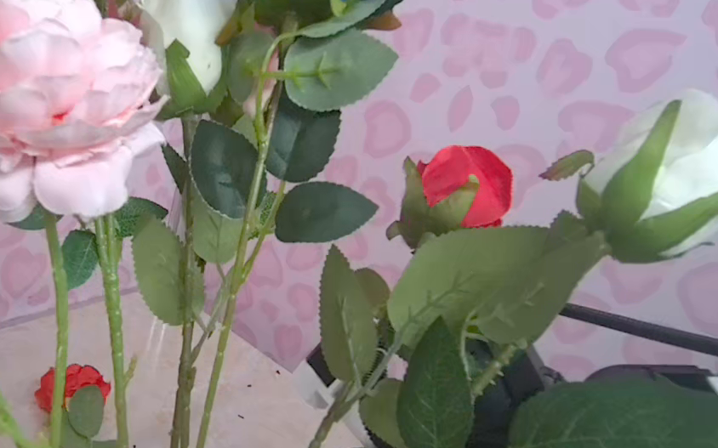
Q1. Using depth, how far is the spot at pixel (379, 14) from the spot at pixel (123, 66) (cm)? Leave out the unit.
A1. 13.3

Q2. distance the spot at pixel (274, 109) and the spot at pixel (326, 195)
Use cm. Leave out the unit.
A2. 3.9

Q3. So how far away from us is the spot at pixel (523, 272) in this picture (cm)? Leave out the unit.
A3. 25.8

Q4. From the camera's point of view, is the spot at pixel (274, 109) or the spot at pixel (123, 66) farther away?
A4. spot at pixel (274, 109)

Q5. How far off is the spot at pixel (597, 45) from the spot at pixel (523, 272) (cm)? Leave out the unit.
A5. 53.2

Q6. Is it the case that the spot at pixel (26, 284) is closer to the camera than the spot at pixel (326, 195)?
A6. no

Q7. Less than 30 centimeters from the camera: is that where the spot at pixel (597, 45) is?
A7. no

Q8. Find the depth of the spot at pixel (379, 14). Use cm. Leave out the unit.
A8. 24.8

